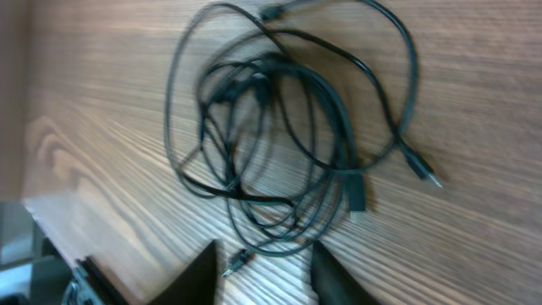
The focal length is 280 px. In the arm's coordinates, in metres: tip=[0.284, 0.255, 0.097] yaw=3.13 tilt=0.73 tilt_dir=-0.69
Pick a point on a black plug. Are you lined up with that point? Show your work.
Black plug: pixel (240, 258)
Going straight down, the gripper lands at: (357, 206)
Error right in the image ≈ -0.102 m
Error up in the image ≈ -0.059 m
Image right, in the arm's axes = (cos(yaw), sin(yaw)) = (cos(3.13), sin(3.13)) = (-1.000, 0.012)
Image up, in the arm's axes = (-sin(yaw), cos(yaw)) = (-0.012, -1.000)
Move = error right × image right + error up × image up = -0.102 × (-1.000, 0.012) + (-0.059) × (-0.012, -1.000) = (0.103, 0.058) m
Goal = tip + move = (0.284, 0.255) + (0.103, 0.058) = (0.387, 0.313) m
Distance to move = √(0.103² + 0.058²) = 0.118 m
Lined up (within 0.02 m)? 0.118 ≥ 0.02, so no
